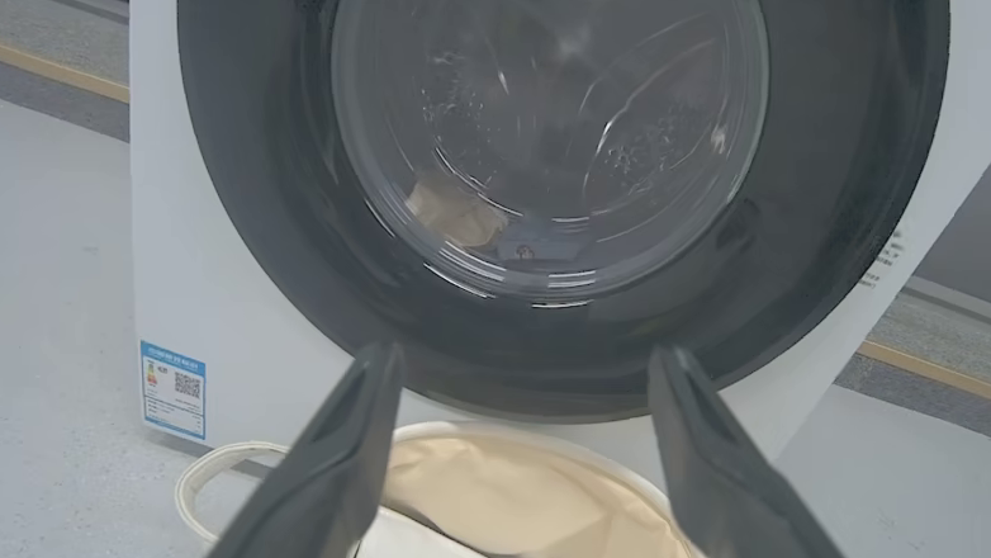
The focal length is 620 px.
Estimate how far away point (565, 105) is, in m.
0.487
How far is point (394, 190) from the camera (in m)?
0.515
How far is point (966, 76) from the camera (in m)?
0.387
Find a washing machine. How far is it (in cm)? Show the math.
Location: (579, 102)
Endpoints: (132, 166), (986, 166)
Size in pixels = 986 − 132 = 854 px
True size ≈ 64.7 cm
Depth = focal length × true size ÷ size in pixels = 620 × 64.7 ÷ 854 = 47.0 cm
